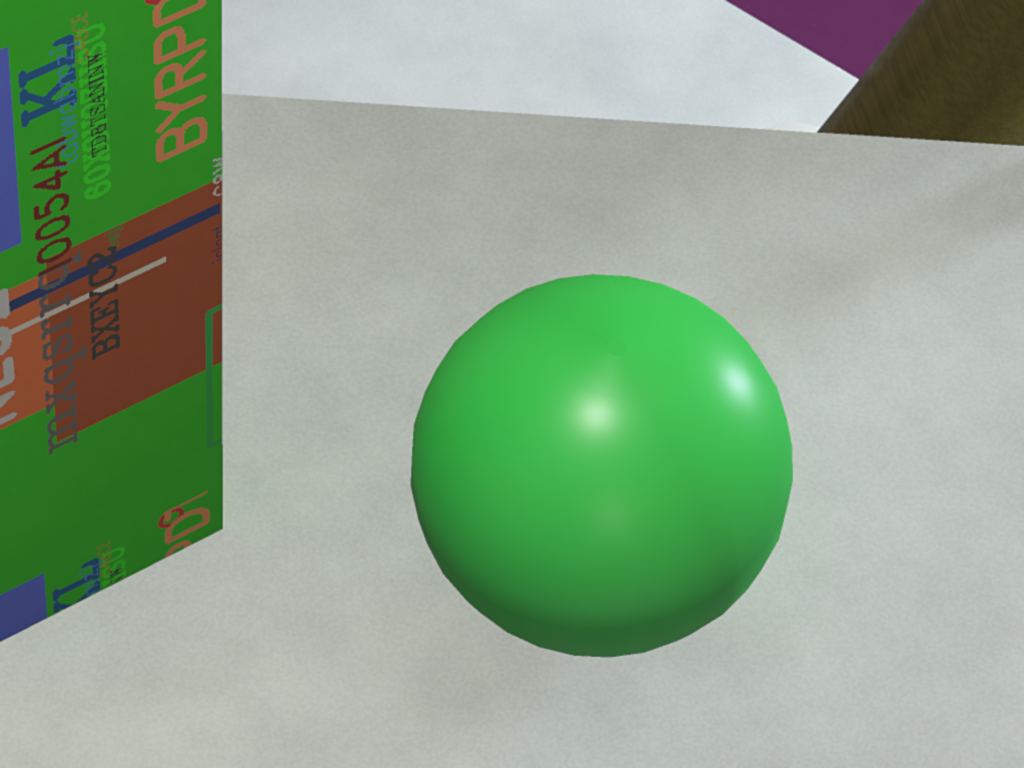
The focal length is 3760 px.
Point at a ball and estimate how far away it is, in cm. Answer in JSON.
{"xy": [601, 465], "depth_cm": 67.8}
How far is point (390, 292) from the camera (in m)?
0.78
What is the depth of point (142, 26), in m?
0.61
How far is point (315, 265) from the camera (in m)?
0.79
